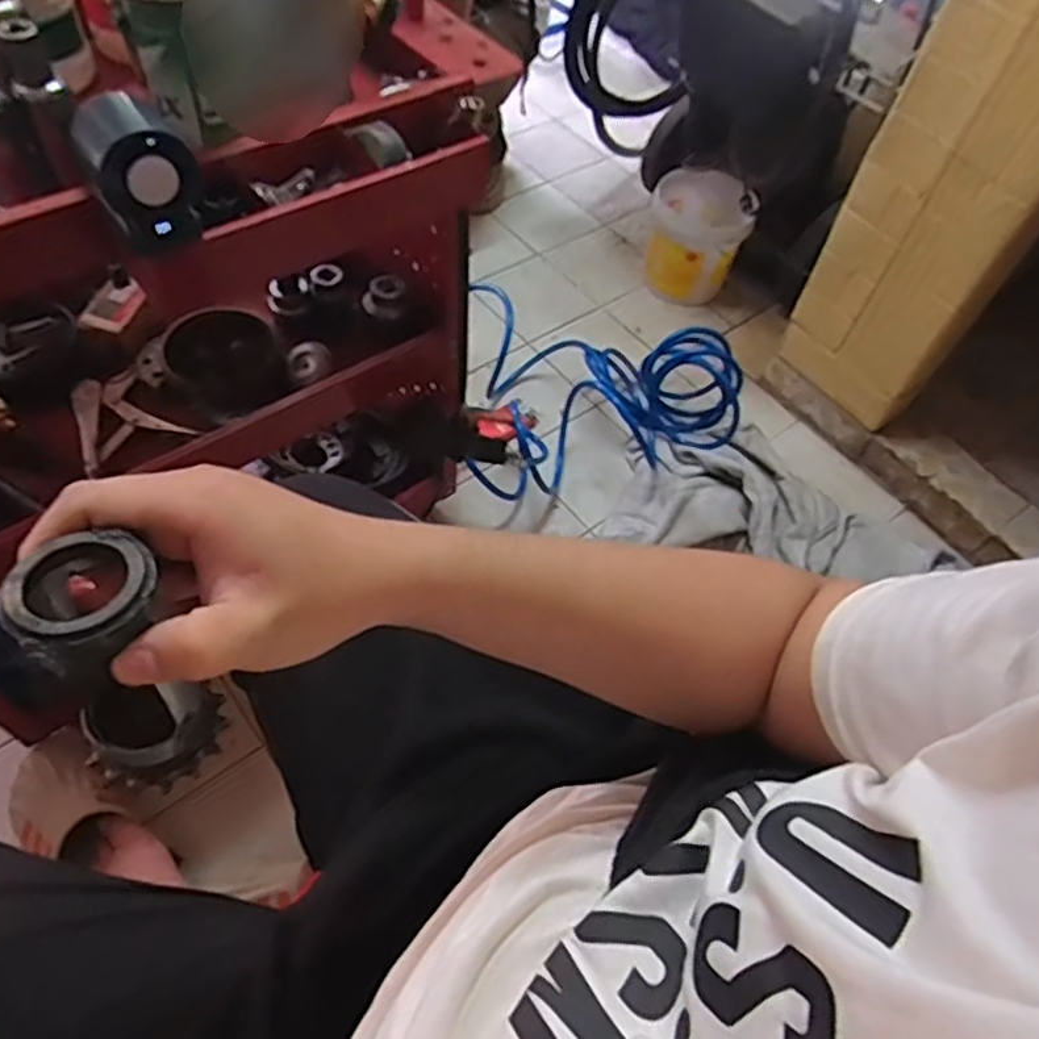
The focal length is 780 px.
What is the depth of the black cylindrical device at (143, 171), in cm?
51.6
